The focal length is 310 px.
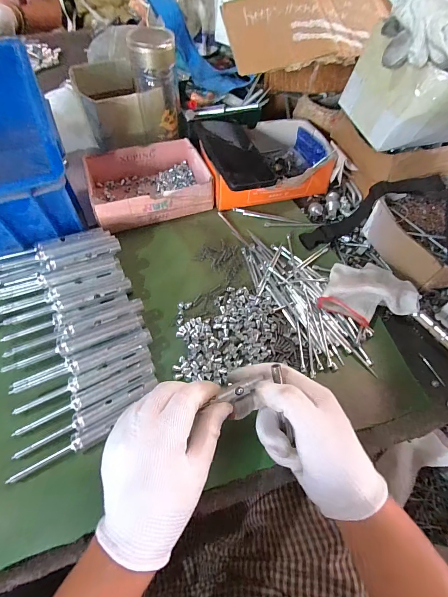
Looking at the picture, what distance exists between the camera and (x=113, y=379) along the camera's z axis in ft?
1.11

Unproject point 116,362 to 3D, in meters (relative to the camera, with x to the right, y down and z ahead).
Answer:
(-0.118, 0.070, 0.346)

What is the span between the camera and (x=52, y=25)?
1.05m

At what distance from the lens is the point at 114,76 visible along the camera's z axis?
602mm

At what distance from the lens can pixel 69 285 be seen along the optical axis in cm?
38.1

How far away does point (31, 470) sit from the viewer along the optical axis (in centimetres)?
28.3

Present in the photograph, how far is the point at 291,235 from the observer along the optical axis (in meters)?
0.47

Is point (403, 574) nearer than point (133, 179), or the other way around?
point (403, 574)

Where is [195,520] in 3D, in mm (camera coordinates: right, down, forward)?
(-43, 334, 473)

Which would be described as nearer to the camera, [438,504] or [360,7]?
[360,7]

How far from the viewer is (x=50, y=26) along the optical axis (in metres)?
1.05

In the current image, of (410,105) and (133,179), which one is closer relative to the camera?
(410,105)

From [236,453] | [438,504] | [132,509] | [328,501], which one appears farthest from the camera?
[438,504]

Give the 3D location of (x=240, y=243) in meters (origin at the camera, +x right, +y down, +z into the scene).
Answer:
(0.024, -0.081, 0.459)

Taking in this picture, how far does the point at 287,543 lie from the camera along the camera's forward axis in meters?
0.37

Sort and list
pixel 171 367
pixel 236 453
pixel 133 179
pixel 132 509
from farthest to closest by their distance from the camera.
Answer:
pixel 133 179, pixel 171 367, pixel 236 453, pixel 132 509

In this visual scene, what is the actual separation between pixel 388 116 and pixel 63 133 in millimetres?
550

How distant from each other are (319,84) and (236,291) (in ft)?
1.18

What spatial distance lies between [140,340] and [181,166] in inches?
13.30

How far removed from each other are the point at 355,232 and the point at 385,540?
382 millimetres

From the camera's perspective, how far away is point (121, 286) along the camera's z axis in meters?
0.39

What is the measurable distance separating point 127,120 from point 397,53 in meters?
0.38

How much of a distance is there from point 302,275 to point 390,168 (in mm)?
185
